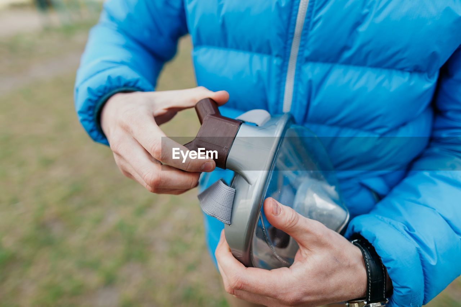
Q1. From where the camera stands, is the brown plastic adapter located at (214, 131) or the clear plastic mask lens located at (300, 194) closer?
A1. brown plastic adapter

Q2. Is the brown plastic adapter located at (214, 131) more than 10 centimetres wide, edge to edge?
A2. no

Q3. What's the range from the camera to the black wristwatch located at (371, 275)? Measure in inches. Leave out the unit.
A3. 13.6

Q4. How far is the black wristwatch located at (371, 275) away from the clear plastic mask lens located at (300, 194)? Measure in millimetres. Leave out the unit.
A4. 114

